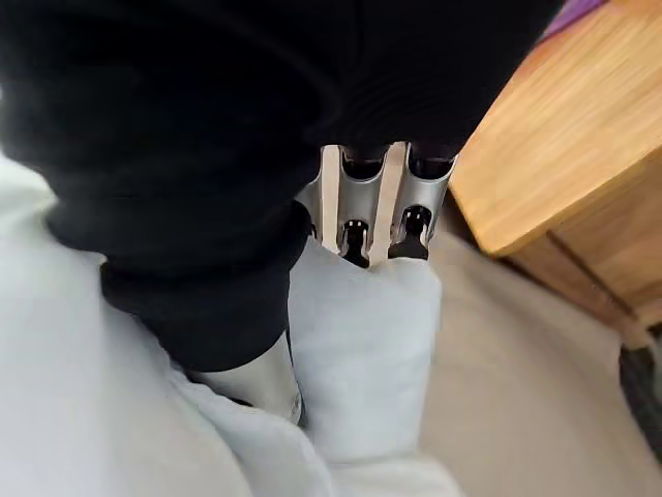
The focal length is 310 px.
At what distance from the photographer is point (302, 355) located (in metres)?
0.118

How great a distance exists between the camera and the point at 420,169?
0.405ft

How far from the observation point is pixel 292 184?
62mm

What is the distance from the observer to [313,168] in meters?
0.066

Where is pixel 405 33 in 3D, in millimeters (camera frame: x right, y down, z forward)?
(13, -36, 49)

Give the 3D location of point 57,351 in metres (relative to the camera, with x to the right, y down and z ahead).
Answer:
(-0.070, 0.024, 0.082)

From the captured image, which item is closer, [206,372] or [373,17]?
[373,17]

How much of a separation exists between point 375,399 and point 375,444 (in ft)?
0.073

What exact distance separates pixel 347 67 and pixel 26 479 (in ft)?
0.335

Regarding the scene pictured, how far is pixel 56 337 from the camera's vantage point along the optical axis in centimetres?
8.2

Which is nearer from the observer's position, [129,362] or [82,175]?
[82,175]

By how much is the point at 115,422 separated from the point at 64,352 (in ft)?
0.077

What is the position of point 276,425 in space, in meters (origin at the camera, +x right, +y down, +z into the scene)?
(-0.015, 0.054, 0.103)

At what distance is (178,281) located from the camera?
0.066 m

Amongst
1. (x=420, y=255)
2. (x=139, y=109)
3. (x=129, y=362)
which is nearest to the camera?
(x=139, y=109)

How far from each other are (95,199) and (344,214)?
10.6 cm

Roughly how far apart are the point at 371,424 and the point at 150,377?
9.1 cm

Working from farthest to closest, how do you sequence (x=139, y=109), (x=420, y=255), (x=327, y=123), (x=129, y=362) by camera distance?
(x=420, y=255)
(x=129, y=362)
(x=327, y=123)
(x=139, y=109)

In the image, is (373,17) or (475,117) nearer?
(373,17)

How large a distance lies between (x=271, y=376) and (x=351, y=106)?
78 mm

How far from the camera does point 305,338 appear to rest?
4.54 inches

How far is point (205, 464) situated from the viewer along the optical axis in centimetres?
9.3

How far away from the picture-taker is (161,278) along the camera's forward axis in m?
0.066
